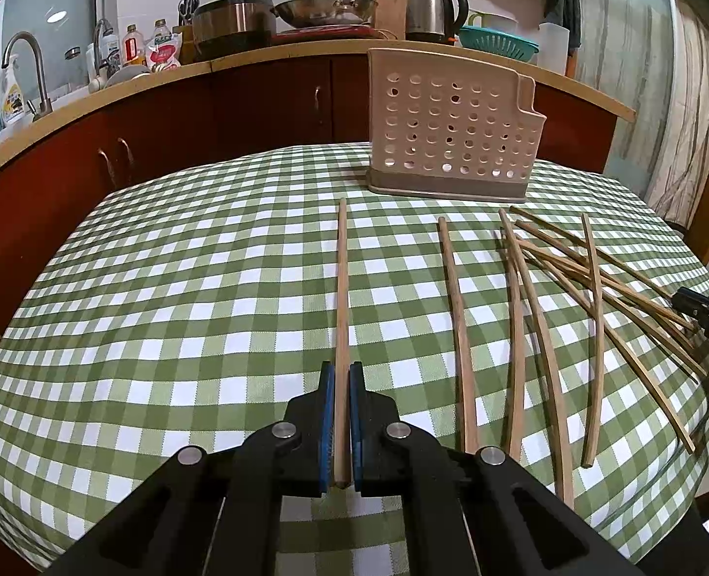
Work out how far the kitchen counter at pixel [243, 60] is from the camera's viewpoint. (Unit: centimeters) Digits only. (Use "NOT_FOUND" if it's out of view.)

58.3

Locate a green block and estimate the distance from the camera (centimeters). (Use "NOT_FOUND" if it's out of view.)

NOT_FOUND

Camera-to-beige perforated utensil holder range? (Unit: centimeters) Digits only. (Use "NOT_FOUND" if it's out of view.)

24.3

